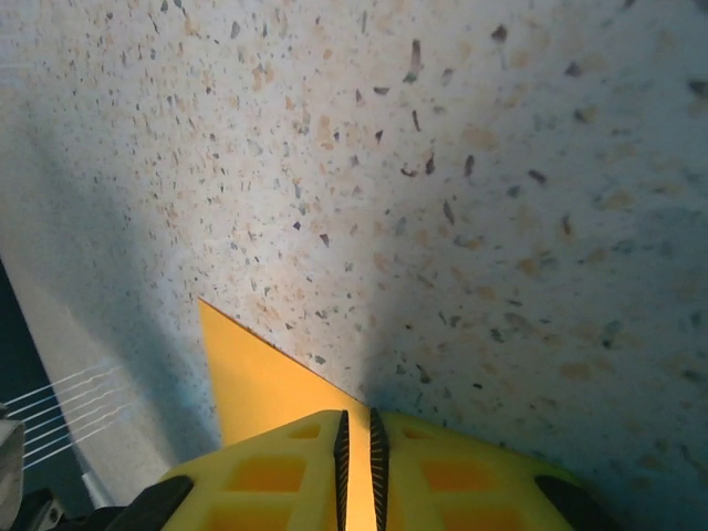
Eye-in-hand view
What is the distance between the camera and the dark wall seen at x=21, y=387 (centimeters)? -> 63.4 cm
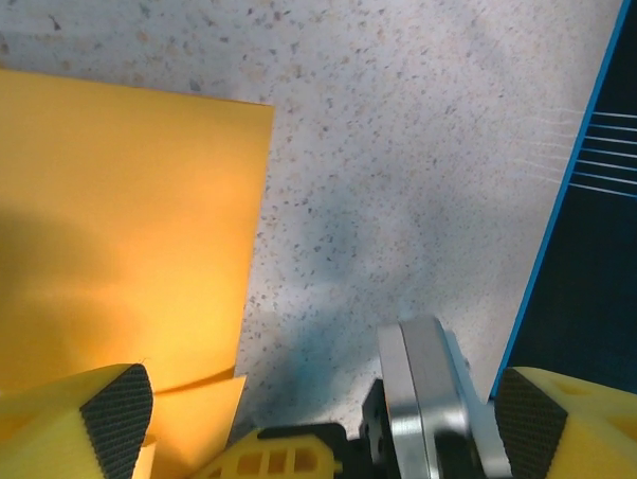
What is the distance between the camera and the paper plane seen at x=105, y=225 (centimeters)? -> 11.4 cm
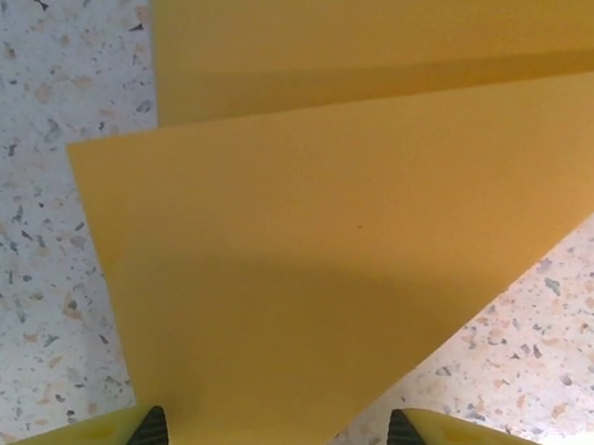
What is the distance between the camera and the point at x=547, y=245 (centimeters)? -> 10.8 cm
